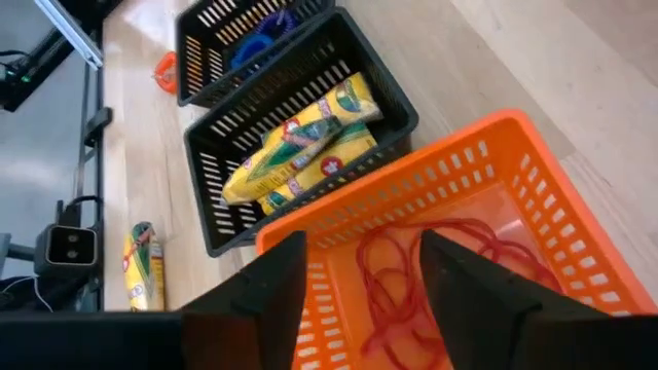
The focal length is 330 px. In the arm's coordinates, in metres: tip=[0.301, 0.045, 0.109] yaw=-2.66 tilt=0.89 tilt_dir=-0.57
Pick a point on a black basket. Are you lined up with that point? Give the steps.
Black basket: pixel (330, 52)
Where the gripper would land if lowered vertically: (442, 276)
Gap right in the picture: about -0.052 m
Gap up in the picture: about 0.159 m
Picture right, in the arm's axes = (cos(yaw), sin(yaw)) = (cos(-2.66), sin(-2.66)) = (-0.886, -0.463)
Picture up, in the arm's axes = (-sin(yaw), cos(yaw)) = (0.463, -0.886)
Move = gap right * picture right + gap up * picture up = -0.052 * (-0.886, -0.463) + 0.159 * (0.463, -0.886) = (0.120, -0.117) m
Goal = tip + move = (0.301, 0.045) + (0.120, -0.117) = (0.421, -0.072) m
Length of the move = sqrt(0.120^2 + (-0.117)^2) = 0.168 m
Lined up (within 0.02 m)? 0.168 >= 0.02, so no
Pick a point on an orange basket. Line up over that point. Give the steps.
Orange basket: pixel (487, 176)
Where the gripper would land if lowered vertically: (442, 276)
Gap right in the picture: about 0.034 m
Gap up in the picture: about 0.051 m
Picture right, in the arm's axes = (cos(yaw), sin(yaw)) = (cos(-2.66), sin(-2.66)) = (-0.886, -0.463)
Picture up, in the arm's axes = (-sin(yaw), cos(yaw)) = (0.463, -0.886)
Move = gap right * picture right + gap up * picture up = 0.034 * (-0.886, -0.463) + 0.051 * (0.463, -0.886) = (-0.007, -0.061) m
Goal = tip + move = (0.301, 0.045) + (-0.007, -0.061) = (0.294, -0.016) m
Length of the move = sqrt((-0.007)^2 + (-0.061)^2) = 0.061 m
Lined up before moving (within 0.02 m)? 0.061 >= 0.02, so no
